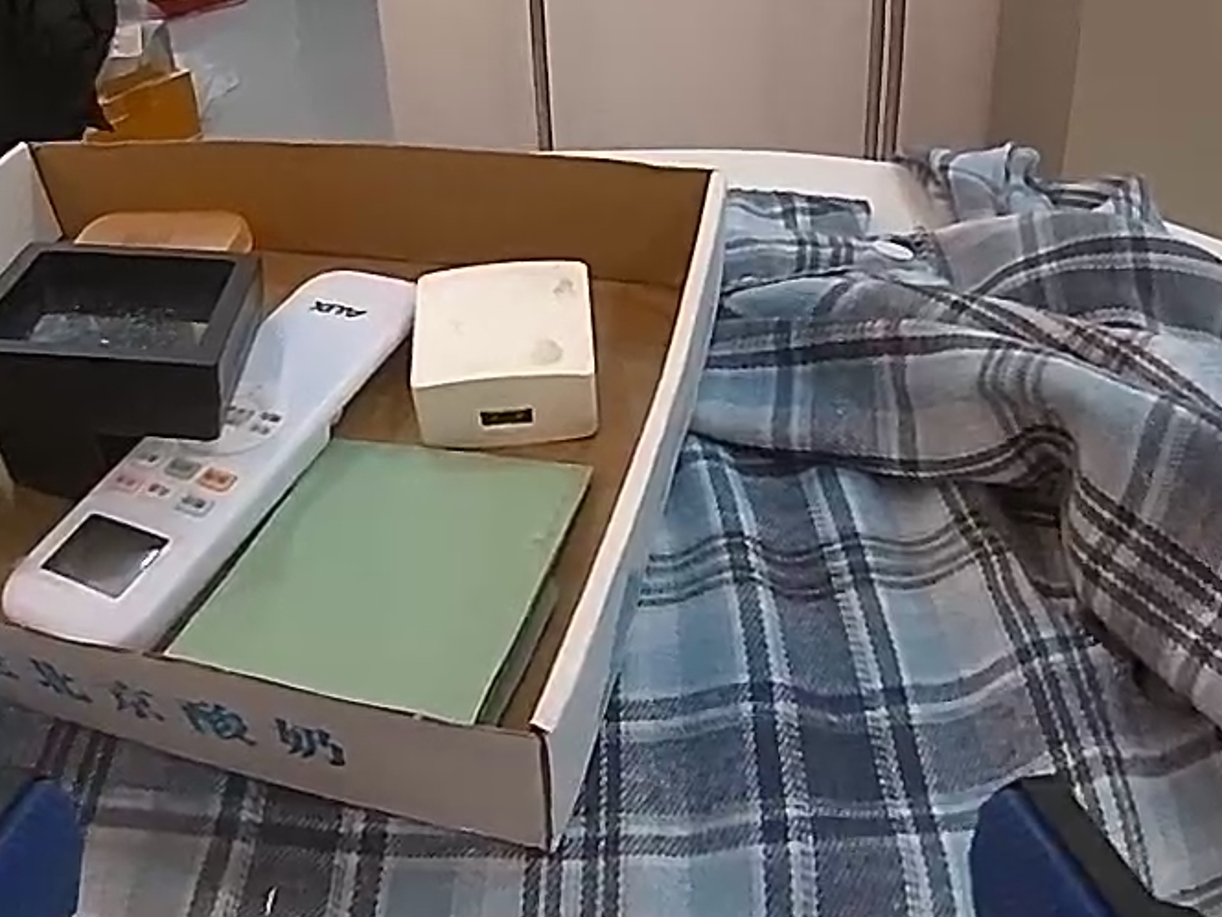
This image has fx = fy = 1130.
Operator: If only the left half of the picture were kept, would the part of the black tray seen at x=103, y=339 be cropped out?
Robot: no
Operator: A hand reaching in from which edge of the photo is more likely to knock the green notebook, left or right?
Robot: left
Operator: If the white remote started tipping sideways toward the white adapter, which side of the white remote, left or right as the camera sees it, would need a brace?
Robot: right
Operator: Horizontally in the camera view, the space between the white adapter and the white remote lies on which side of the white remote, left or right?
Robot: right
